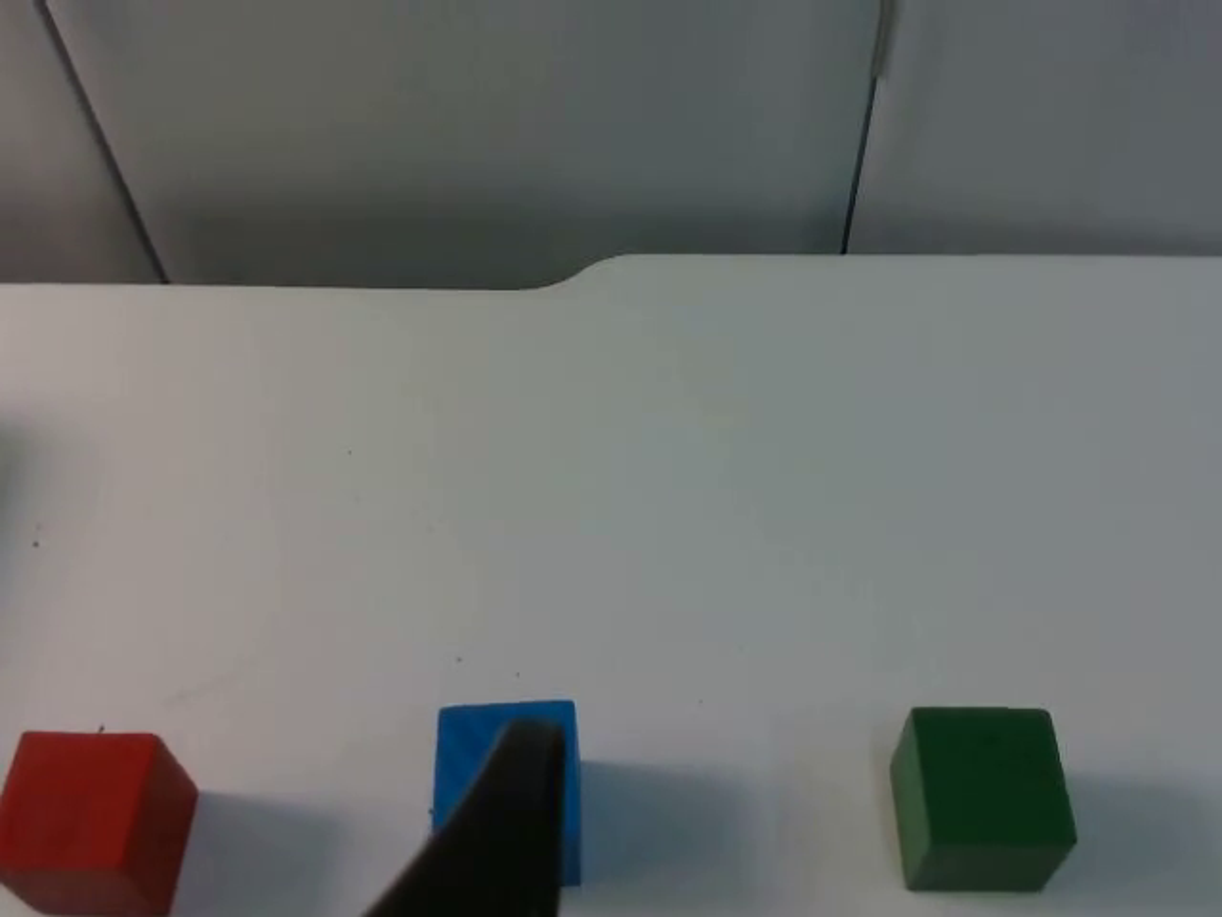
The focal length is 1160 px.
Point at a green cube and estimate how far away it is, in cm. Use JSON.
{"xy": [984, 797], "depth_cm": 40.0}
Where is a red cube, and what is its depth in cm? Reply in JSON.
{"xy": [90, 818], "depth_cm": 40.4}
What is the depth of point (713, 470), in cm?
55.9
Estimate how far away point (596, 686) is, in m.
0.49
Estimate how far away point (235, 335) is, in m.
0.63
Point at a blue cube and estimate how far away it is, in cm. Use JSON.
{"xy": [464, 744], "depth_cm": 41.4}
